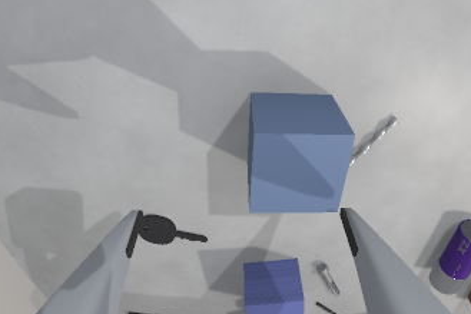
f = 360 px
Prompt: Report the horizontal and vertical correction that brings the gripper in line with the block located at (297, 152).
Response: right: 2.5 cm, up: 3.0 cm

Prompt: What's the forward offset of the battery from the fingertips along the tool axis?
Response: 2.8 cm

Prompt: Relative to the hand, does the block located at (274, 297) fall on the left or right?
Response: right

